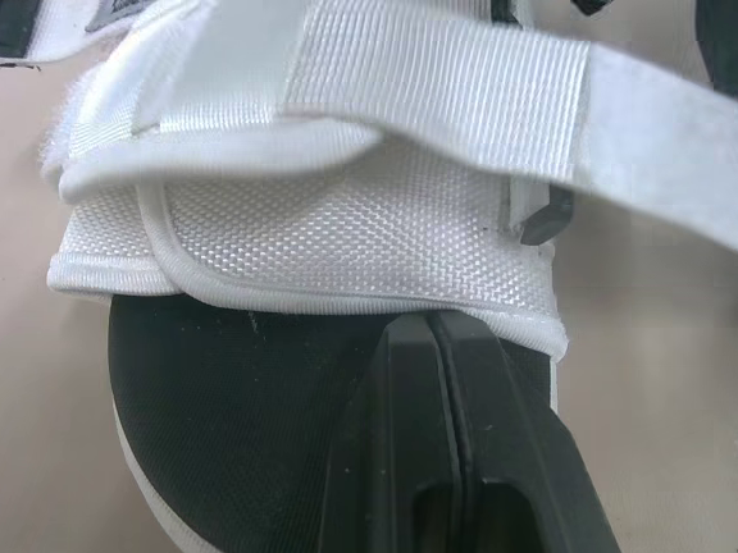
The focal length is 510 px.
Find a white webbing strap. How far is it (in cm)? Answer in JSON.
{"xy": [586, 118], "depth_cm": 7.6}
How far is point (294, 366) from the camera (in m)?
0.10
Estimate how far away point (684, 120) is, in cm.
7.8
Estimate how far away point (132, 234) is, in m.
0.11
